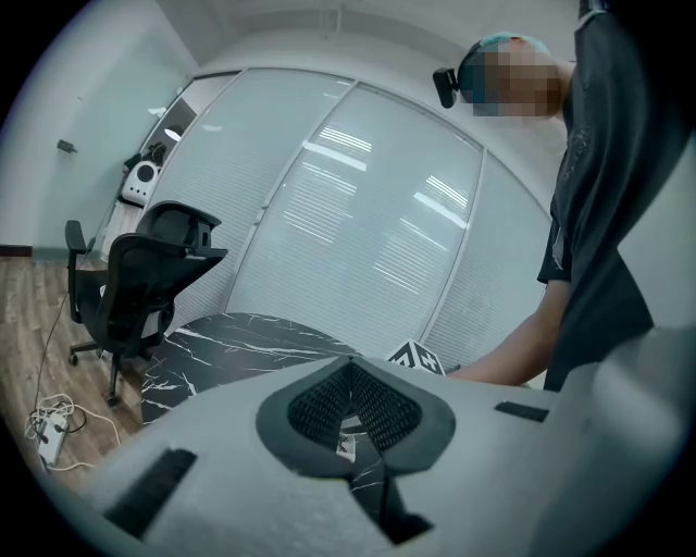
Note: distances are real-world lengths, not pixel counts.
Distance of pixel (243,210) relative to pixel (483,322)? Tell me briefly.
161.0 centimeters or so.
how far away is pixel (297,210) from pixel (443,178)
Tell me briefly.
Roughly 88.9 centimeters in a straight line.
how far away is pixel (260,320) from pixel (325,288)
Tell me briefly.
About 33.7 centimeters apart.
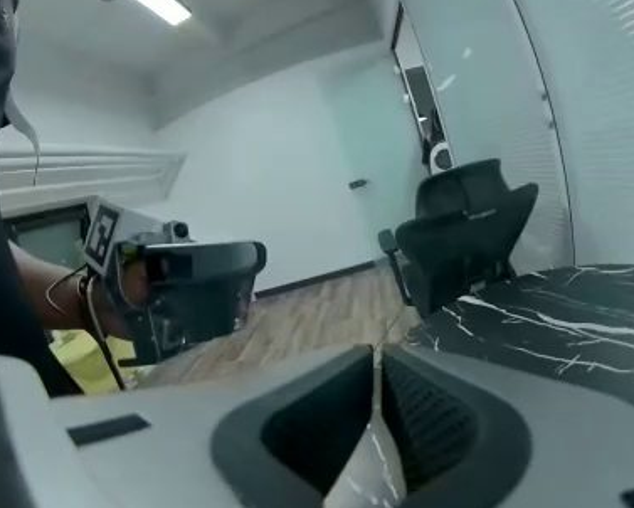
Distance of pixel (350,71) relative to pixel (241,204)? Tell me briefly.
190.5 centimeters or so.
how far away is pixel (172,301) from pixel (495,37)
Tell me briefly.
Roughly 121.5 centimeters in a straight line.
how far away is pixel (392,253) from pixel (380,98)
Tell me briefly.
About 204.5 centimeters apart.
